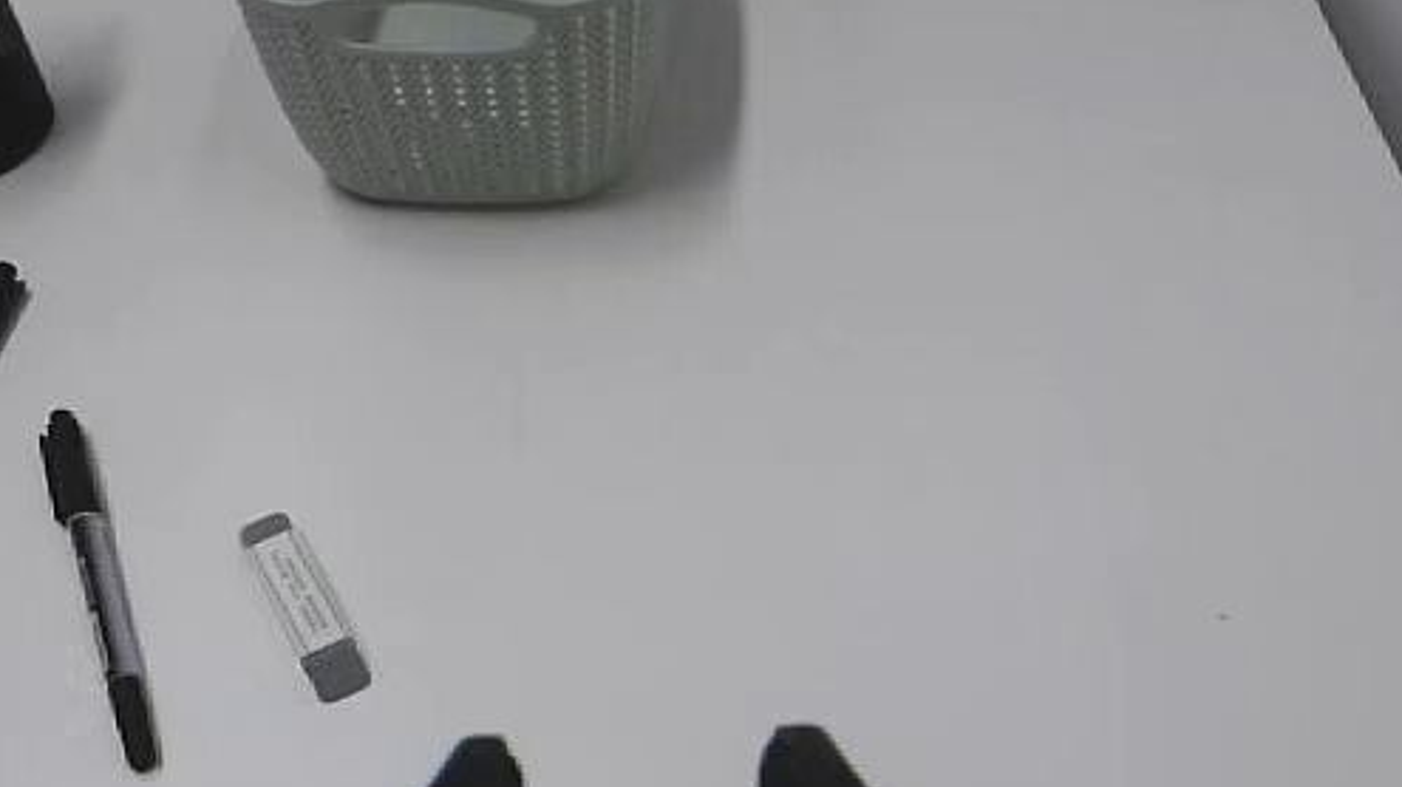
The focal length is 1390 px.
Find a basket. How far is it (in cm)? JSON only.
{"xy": [448, 60], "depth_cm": 45.8}
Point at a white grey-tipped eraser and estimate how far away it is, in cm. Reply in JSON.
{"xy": [298, 587], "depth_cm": 39.9}
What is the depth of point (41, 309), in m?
0.49
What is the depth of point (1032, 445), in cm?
43.6
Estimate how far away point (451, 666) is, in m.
0.39
